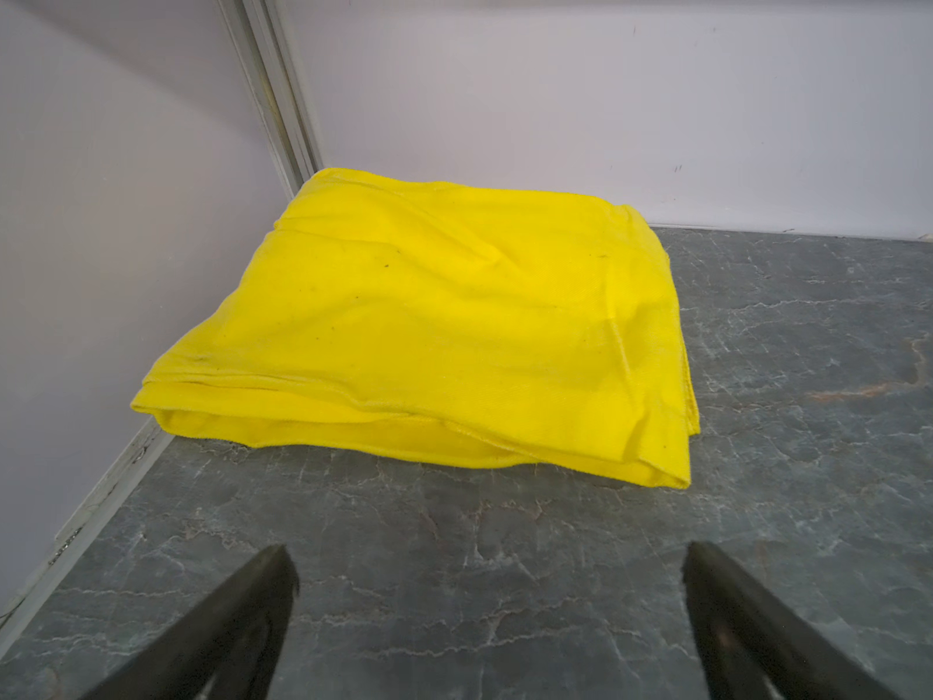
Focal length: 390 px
### Verify: TCP axis passes within 2 inches of the cloth @ (440, 322). Reply YES or NO.
YES

### fingertips to the cloth @ (440, 322), forward component along the tool axis only (inches)? Roughly is fine. Say it as you would aloud.
seven inches

